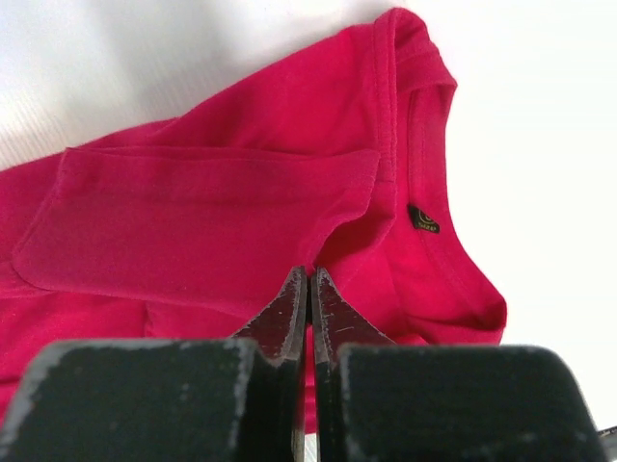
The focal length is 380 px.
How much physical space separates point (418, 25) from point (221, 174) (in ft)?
0.421

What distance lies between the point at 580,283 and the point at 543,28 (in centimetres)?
16.4

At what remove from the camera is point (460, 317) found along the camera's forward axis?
0.836 ft

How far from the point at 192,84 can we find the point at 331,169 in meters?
0.092

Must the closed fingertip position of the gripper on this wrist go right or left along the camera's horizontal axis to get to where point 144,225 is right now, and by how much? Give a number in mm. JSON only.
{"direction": "left", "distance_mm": 87}

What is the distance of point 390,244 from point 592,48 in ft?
0.511

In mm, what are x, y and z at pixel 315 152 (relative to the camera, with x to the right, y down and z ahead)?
(1, -43, 201)

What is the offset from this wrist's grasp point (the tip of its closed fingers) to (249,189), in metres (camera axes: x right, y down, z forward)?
(-0.032, -0.040, 0.048)

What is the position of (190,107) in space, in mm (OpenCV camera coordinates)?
(-69, -71, 211)

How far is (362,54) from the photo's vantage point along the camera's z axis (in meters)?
0.185

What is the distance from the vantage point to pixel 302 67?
0.614 ft

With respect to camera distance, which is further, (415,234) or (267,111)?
(415,234)

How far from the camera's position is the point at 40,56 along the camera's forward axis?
0.658 ft

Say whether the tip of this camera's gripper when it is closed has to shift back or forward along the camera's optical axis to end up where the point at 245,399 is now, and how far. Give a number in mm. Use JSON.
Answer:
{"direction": "back", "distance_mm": 116}

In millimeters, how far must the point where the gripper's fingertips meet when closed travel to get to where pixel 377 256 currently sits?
94

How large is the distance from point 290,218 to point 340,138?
0.165 ft

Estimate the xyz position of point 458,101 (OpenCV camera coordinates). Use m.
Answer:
(0.083, -0.076, 0.215)

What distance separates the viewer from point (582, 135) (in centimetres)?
22.2

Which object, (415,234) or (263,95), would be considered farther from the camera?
(415,234)

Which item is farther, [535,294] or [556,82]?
[535,294]

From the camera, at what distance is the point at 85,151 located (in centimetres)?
19.6

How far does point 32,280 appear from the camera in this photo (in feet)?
0.639

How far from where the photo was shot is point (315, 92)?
19.3 centimetres

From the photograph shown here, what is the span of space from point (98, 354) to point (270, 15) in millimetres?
207

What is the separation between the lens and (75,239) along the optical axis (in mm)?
197
